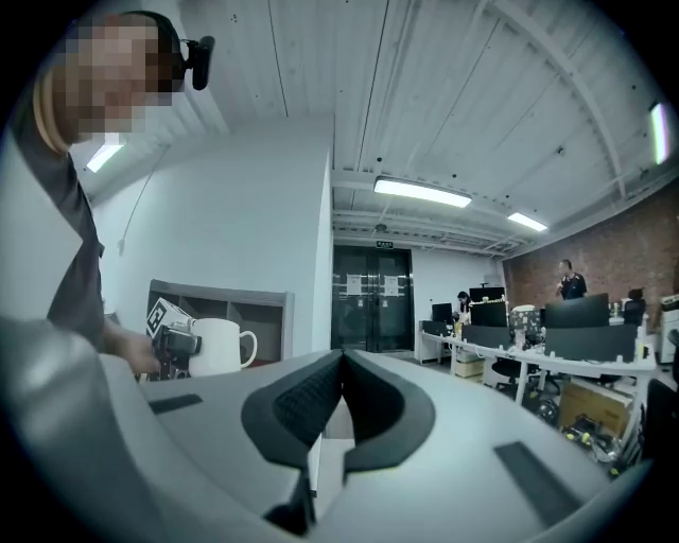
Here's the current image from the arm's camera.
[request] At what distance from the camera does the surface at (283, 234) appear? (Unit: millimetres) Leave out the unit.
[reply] 839
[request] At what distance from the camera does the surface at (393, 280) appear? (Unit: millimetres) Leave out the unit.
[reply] 3732
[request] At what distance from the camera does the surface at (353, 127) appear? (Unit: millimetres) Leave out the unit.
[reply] 1263
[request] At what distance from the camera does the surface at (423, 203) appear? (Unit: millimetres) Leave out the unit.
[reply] 2337
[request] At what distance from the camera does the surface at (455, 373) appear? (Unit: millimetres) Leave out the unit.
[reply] 1954
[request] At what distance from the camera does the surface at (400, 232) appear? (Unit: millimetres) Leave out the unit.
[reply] 3485
